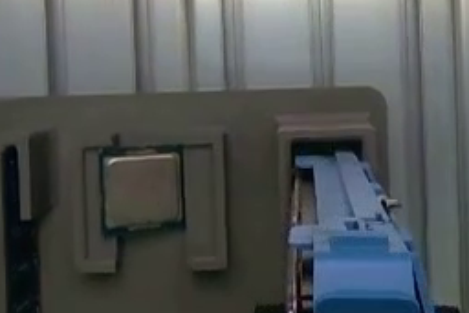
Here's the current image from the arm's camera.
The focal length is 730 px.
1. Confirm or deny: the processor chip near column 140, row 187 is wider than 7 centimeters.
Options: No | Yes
No
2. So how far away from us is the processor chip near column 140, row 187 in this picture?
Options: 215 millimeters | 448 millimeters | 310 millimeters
310 millimeters
